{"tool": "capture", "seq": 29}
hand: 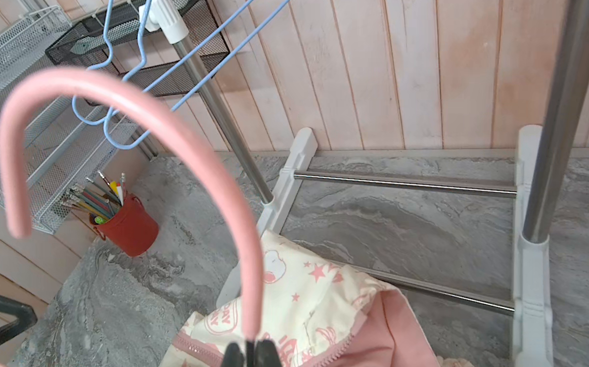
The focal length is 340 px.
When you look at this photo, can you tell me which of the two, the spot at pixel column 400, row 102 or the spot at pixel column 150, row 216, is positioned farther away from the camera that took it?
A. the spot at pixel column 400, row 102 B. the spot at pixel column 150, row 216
B.
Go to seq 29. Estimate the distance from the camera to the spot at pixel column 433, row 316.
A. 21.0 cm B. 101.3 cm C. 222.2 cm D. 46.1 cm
D.
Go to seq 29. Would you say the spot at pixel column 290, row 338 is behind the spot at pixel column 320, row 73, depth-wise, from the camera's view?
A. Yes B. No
B.
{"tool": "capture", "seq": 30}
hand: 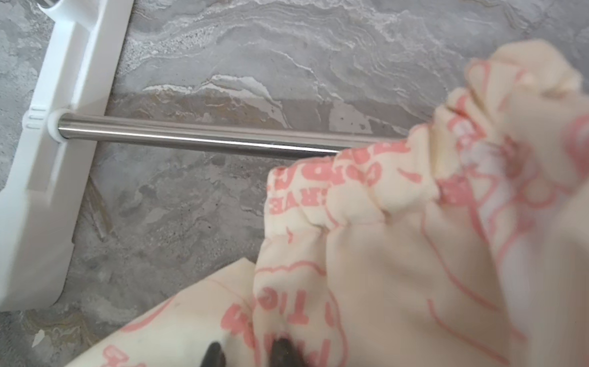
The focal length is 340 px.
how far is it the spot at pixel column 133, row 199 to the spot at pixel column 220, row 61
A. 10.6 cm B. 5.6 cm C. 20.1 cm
A.
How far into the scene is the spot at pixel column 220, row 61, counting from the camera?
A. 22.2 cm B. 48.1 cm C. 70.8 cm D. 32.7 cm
A.
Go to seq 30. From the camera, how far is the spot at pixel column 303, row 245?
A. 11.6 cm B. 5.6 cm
A.
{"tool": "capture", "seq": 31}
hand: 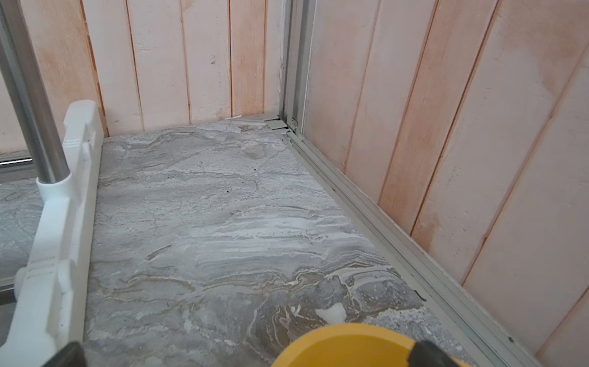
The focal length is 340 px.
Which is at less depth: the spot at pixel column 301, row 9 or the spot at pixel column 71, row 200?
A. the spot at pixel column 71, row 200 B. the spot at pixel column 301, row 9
A.
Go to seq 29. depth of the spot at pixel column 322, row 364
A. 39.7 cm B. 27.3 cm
B.
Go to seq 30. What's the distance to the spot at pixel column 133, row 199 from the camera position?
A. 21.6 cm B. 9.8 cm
A.
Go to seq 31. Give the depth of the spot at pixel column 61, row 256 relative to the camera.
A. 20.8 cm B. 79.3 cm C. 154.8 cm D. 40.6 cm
A.
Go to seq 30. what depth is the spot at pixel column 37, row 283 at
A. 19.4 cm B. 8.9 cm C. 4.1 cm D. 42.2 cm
A.
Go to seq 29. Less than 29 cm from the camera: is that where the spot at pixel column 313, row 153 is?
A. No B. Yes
A.
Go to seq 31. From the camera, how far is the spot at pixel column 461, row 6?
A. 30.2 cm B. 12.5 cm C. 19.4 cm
A.
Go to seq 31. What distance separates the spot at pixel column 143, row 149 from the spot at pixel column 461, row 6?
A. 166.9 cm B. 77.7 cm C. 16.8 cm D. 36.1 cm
D.
